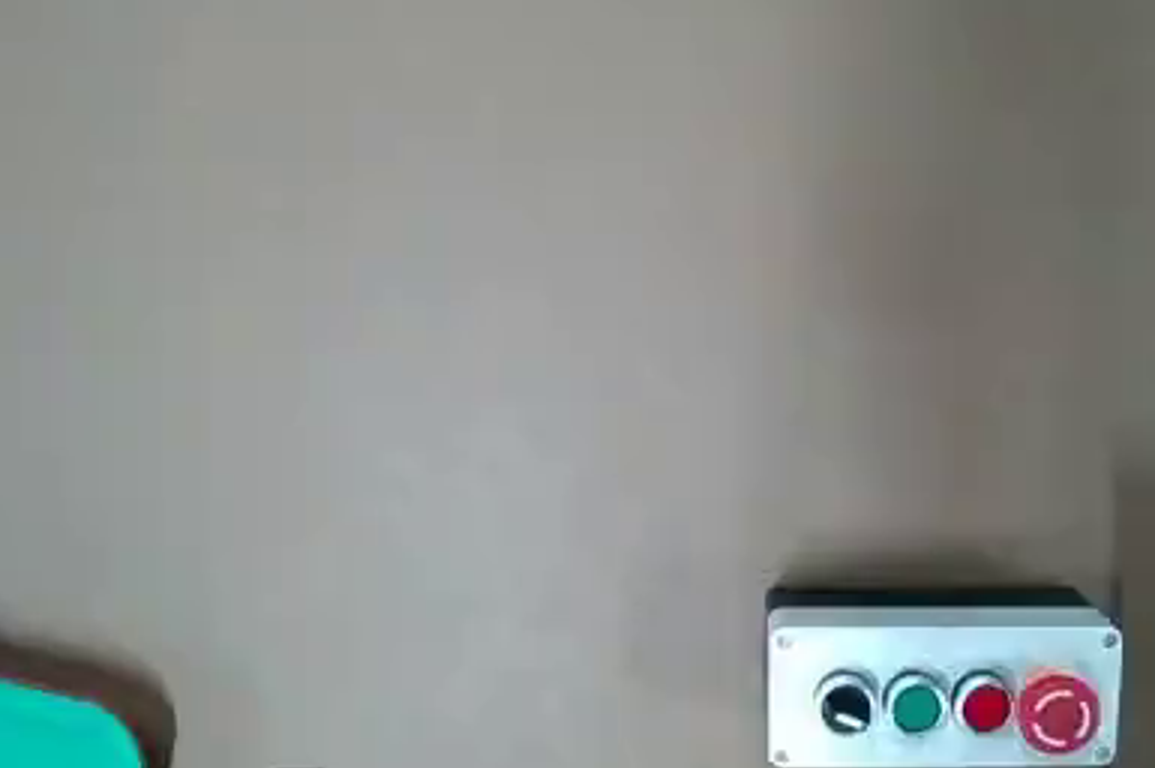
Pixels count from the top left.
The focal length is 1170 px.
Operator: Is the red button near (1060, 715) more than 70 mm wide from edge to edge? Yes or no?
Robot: no
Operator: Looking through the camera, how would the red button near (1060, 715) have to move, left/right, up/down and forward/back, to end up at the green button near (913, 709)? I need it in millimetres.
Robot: left by 68 mm; up by 2 mm; forward by 6 mm
